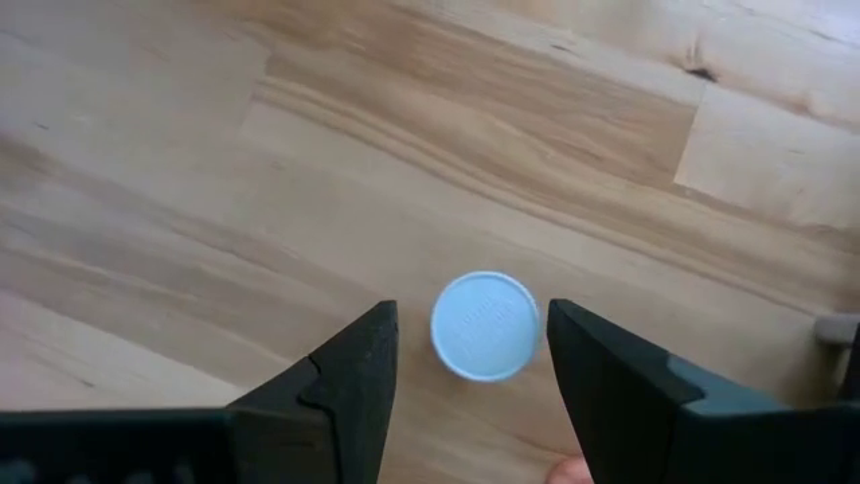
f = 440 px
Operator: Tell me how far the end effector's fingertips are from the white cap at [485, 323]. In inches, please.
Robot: roughly 0.3 inches
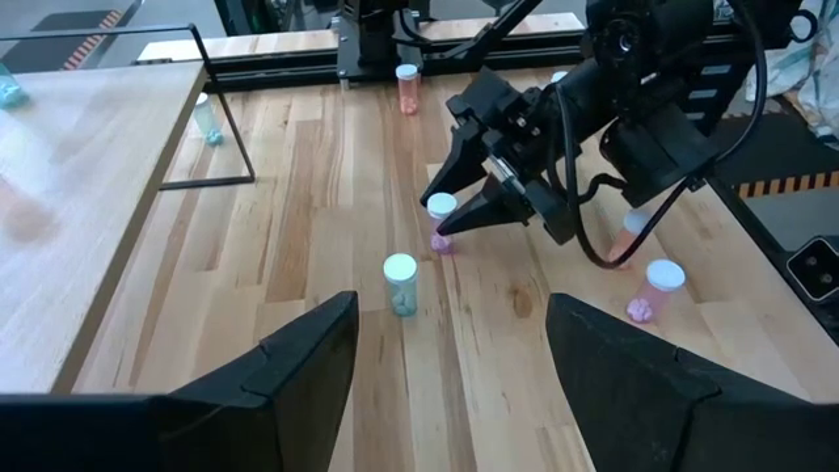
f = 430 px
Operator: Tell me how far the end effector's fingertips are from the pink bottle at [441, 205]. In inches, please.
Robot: roughly 10.5 inches
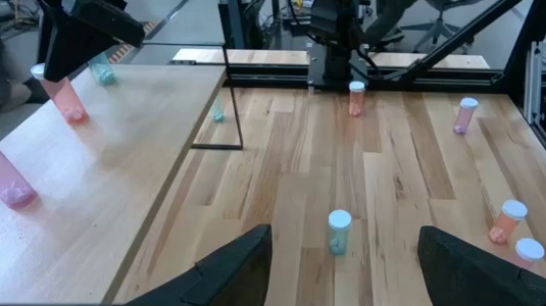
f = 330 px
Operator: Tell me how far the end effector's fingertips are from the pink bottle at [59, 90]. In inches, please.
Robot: roughly 15.5 inches
